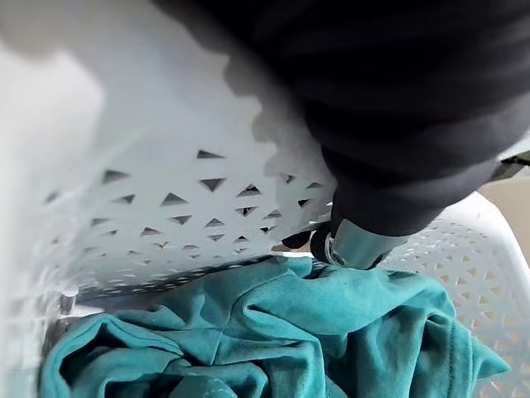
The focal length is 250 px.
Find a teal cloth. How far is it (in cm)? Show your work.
Position in the image: (248, 332)
Edges: (70, 327), (465, 327)
Apparent size = 465 - 70 = 395 px
True size ≈ 19.4 cm
Distance from the camera = focal length * true size / apparent size = 250 * 19.4 / 395 = 12.3 cm
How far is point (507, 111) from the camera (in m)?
0.04
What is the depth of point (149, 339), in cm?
11.5
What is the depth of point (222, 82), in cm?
4.7
